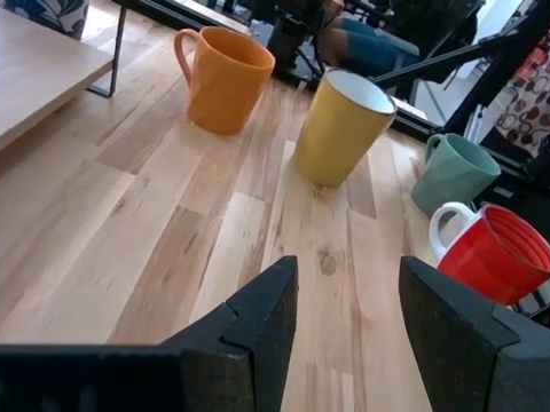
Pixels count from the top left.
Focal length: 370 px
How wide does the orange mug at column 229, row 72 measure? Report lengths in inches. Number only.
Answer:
4.5
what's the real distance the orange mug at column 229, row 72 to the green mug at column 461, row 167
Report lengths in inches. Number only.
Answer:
12.0
